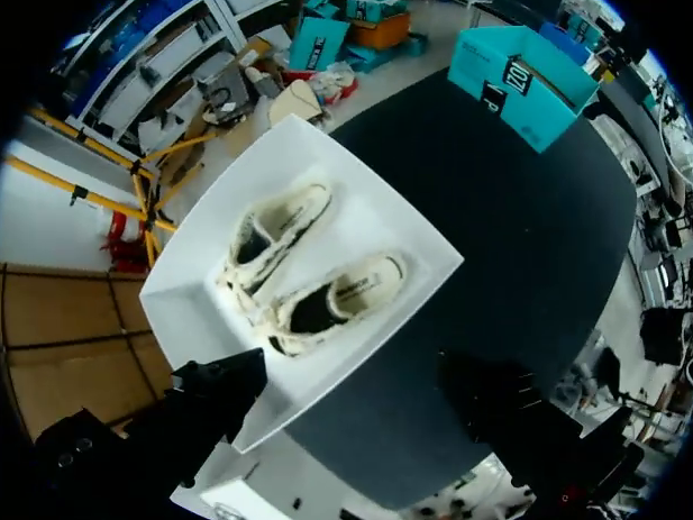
Let me check the distance from point (349, 92) to point (479, 290).
A. 91.1 cm B. 153.1 cm
B. 153.1 cm
Please tell me the depth of point (281, 352) as seen from the camera.
A. 173.2 cm B. 98.4 cm C. 55.9 cm D. 31.8 cm
D. 31.8 cm
For this image, is the camera closer to point (297, 464) or not, when compared with point (220, 213)?
A. No B. Yes
A. No
